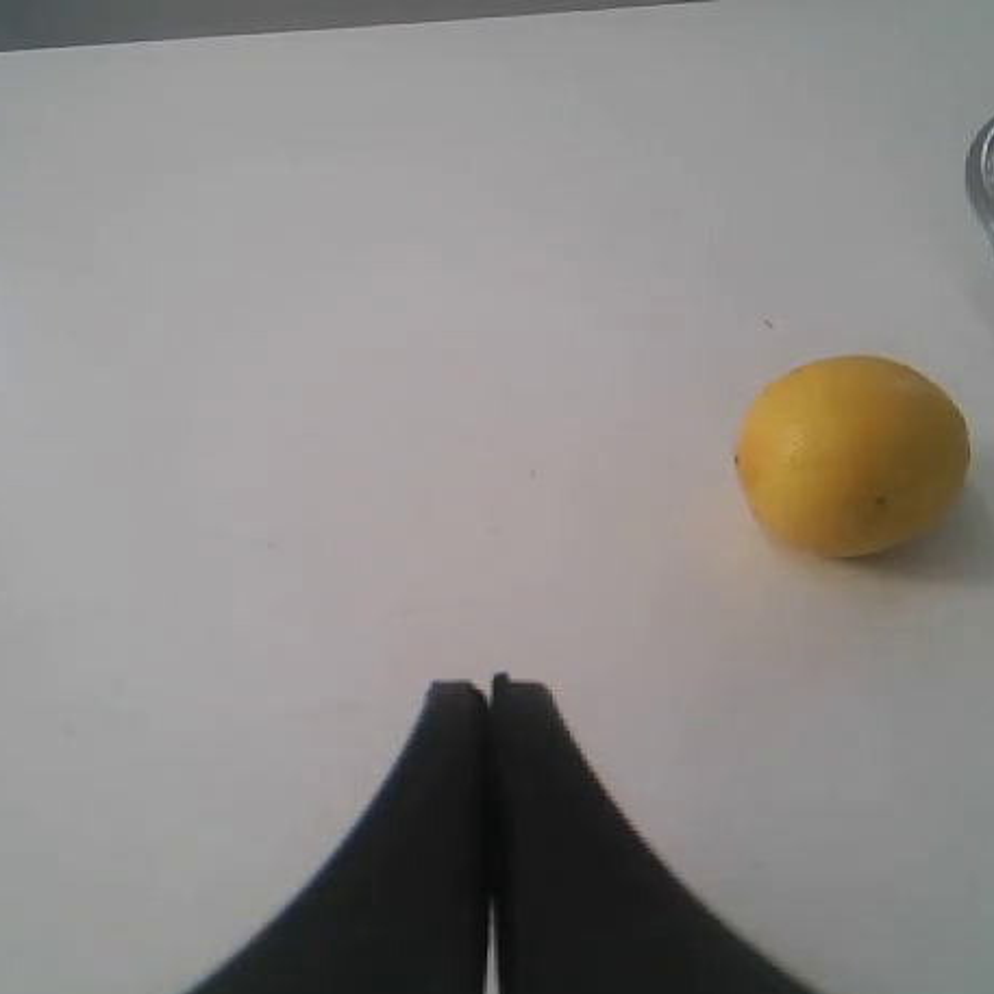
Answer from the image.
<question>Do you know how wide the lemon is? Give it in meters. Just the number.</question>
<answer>0.060</answer>
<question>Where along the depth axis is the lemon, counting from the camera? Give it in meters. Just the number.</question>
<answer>0.274</answer>
